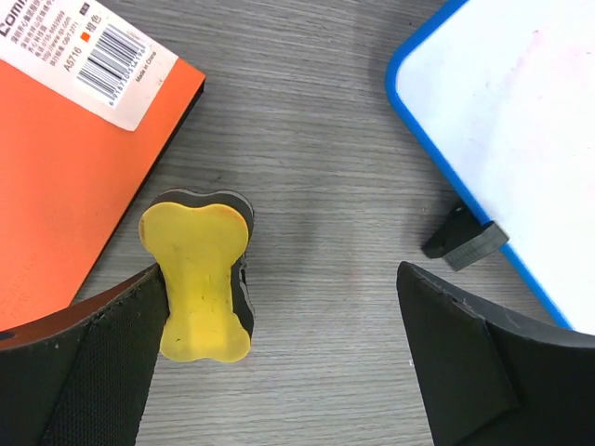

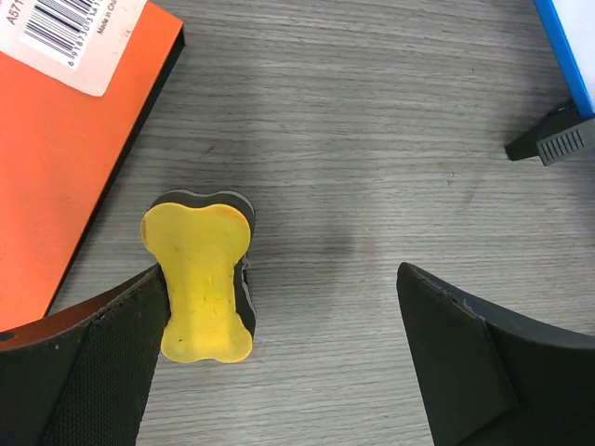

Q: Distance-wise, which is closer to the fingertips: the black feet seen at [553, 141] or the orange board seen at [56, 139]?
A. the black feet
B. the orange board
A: B.
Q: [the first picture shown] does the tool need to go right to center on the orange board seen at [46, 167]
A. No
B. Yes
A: A.
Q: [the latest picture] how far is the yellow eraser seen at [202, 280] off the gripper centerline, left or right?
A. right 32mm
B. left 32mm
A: B.
